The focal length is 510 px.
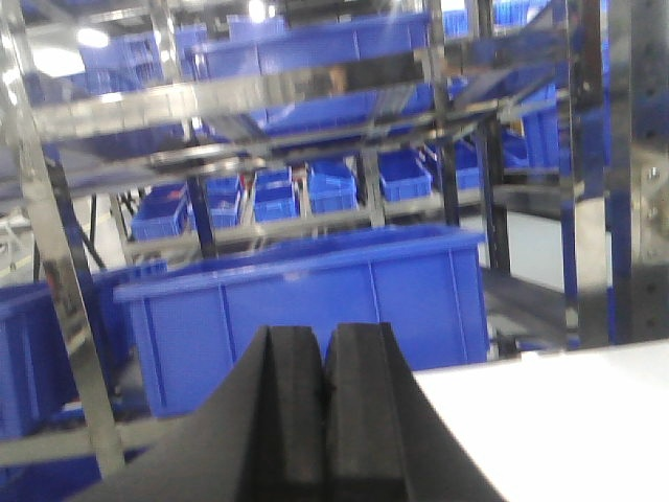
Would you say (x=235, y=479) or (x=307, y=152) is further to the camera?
(x=307, y=152)

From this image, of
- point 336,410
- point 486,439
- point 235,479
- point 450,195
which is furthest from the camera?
point 450,195

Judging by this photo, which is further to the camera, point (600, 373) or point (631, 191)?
point (631, 191)

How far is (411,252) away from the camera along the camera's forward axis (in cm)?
62.2

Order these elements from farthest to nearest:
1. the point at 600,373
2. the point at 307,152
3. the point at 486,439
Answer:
1. the point at 307,152
2. the point at 600,373
3. the point at 486,439

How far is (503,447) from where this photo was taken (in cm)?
42.5

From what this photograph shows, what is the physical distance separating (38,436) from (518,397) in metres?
0.586

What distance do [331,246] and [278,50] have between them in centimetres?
36.9

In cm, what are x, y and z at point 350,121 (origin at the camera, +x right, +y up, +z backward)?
(5.9, 20.1, -98.1)

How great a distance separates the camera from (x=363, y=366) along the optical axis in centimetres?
9.6

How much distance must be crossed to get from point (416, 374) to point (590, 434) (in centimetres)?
17.4

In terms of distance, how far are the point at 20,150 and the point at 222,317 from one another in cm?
30.1

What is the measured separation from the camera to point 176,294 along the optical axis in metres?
0.639

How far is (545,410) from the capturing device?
1.519 ft

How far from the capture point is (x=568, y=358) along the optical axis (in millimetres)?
543

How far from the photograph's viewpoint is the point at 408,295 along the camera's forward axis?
63.1 cm

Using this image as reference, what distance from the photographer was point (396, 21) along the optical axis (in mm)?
919

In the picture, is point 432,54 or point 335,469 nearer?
point 335,469

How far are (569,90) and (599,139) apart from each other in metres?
0.066

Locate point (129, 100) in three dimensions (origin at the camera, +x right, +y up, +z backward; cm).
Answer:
(-21.4, 14.4, -58.9)

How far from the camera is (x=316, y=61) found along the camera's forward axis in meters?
0.940

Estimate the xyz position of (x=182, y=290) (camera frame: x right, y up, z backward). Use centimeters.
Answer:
(-16.8, -7.6, -63.7)

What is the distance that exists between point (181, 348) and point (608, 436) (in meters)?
0.464
